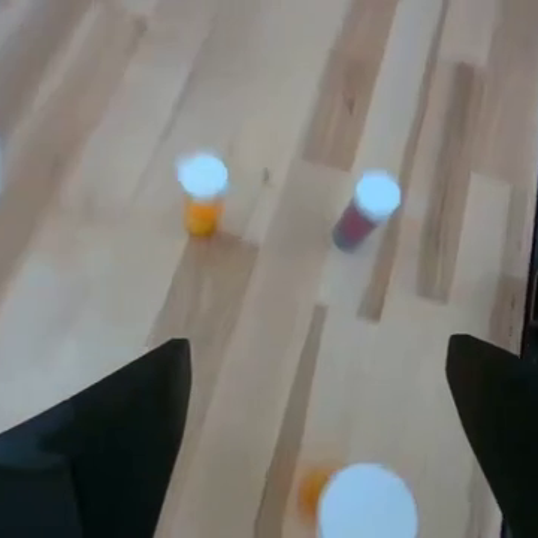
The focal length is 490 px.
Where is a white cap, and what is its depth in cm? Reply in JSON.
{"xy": [365, 501], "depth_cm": 22.2}
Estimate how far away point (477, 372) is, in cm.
9.1
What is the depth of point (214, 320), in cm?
29.5
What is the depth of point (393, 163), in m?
0.352
